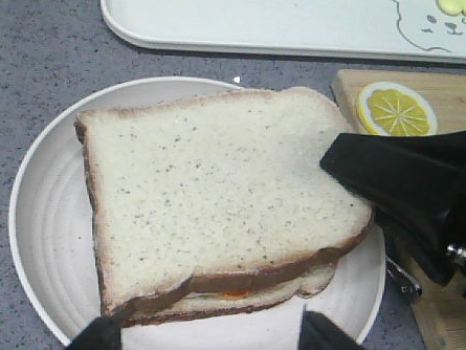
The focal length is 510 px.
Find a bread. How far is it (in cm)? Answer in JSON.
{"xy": [214, 198], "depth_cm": 24.7}
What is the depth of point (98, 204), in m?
0.24
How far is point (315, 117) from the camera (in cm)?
27.1
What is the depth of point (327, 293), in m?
0.28
